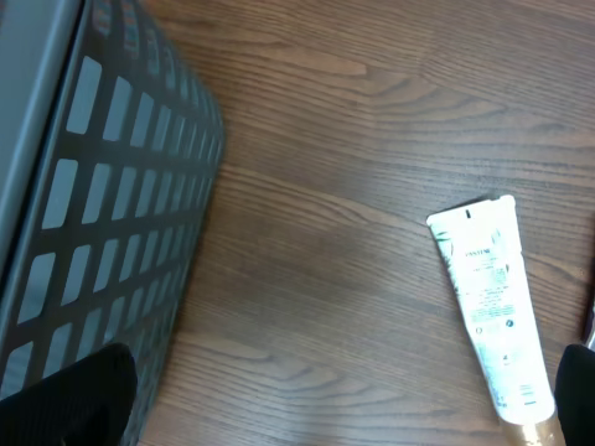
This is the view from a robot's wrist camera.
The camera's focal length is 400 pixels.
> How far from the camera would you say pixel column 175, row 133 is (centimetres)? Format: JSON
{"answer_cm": 24.0}
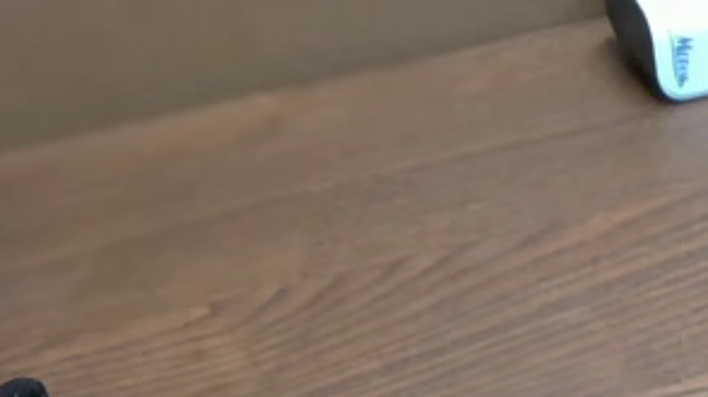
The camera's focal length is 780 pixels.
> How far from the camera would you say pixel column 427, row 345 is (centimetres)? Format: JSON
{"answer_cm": 35.2}
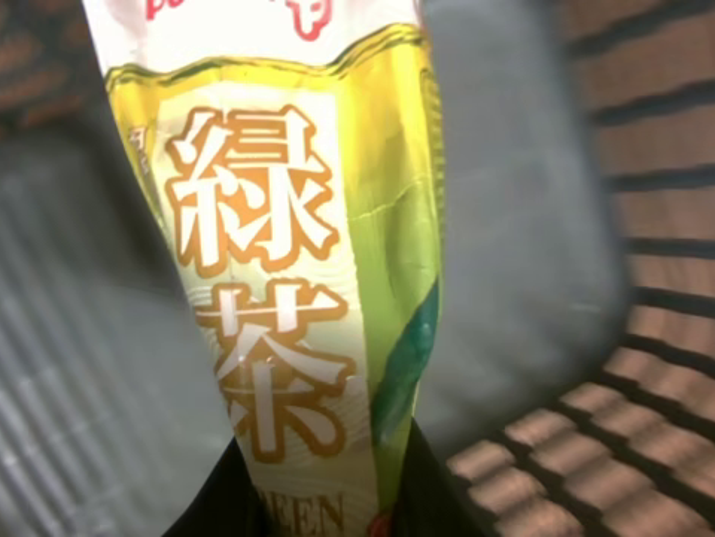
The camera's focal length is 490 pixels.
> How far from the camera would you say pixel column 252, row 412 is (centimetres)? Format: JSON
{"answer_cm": 6.5}
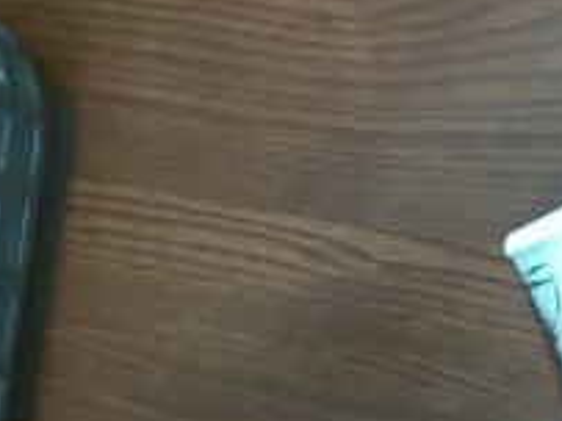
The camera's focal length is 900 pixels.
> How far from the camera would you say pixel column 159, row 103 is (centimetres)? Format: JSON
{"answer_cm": 42.4}
